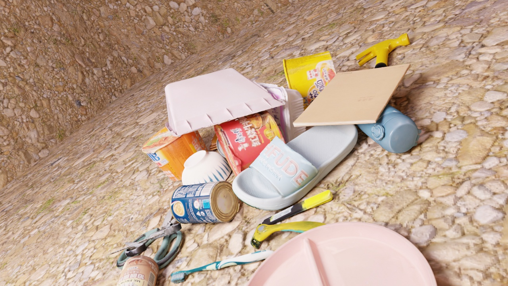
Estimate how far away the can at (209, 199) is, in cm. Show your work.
Edge pixels: (170, 204), (239, 200)
Actual span across the view ≈ 12.8 cm
Span in pixels = √((239 - 170)² + (204 - 200)²) = 69 px
Focal length ≈ 360 px
Distance = focal length · actual span / span in pixels = 360 · 12.8 / 69 = 66.8 cm
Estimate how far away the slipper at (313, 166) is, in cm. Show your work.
Edge pixels: (261, 209), (352, 125)
Actual span across the view ≈ 21.1 cm
Span in pixels = √((352 - 261)² + (209 - 125)²) = 124 px
Distance = focal length · actual span / span in pixels = 360 · 21.1 / 124 = 61.3 cm
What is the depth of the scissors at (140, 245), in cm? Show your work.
Edge pixels: (108, 254), (178, 222)
Actual span across the view ≈ 14.2 cm
Span in pixels = √((178 - 108)² + (254 - 222)²) = 77 px
Distance = focal length · actual span / span in pixels = 360 · 14.2 / 77 = 66.4 cm
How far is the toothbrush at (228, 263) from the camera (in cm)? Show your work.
Edge pixels: (170, 279), (272, 253)
Actual span across the view ≈ 15.9 cm
Span in pixels = √((272 - 170)² + (279 - 253)²) = 105 px
Distance = focal length · actual span / span in pixels = 360 · 15.9 / 105 = 54.5 cm
